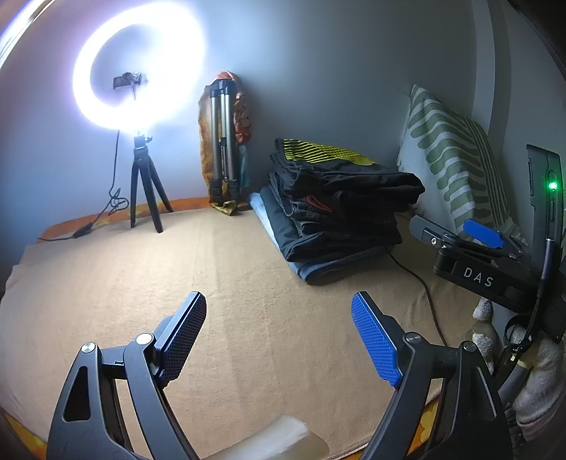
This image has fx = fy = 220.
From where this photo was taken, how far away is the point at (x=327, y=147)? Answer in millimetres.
447mm from the camera.
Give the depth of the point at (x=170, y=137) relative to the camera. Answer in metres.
The point at (x=170, y=137) sits about 0.439m away.
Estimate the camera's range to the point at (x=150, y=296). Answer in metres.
Around 0.282m.
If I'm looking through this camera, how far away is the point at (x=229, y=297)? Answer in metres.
0.302m or so.
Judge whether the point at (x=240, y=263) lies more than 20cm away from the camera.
Yes
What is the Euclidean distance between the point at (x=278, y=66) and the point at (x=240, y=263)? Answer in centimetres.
About 46.2cm.
